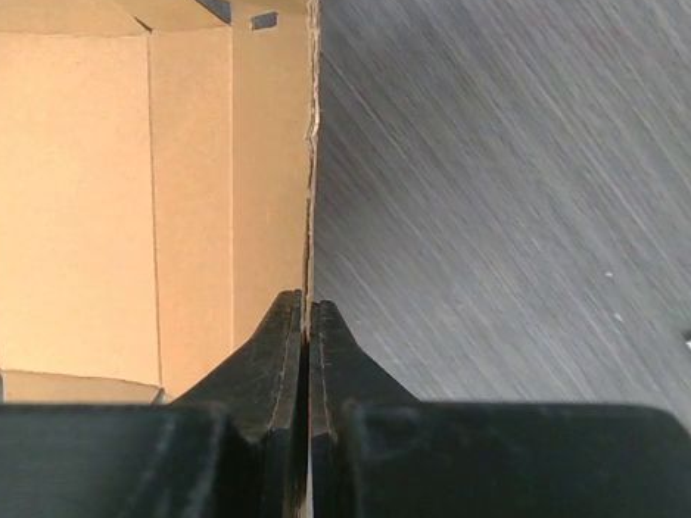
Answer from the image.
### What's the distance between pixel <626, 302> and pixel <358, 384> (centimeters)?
23.1

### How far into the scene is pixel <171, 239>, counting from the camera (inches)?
10.2

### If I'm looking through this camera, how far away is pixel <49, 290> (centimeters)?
26.5

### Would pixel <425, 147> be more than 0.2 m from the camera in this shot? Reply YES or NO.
YES

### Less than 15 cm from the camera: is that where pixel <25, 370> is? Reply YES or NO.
NO

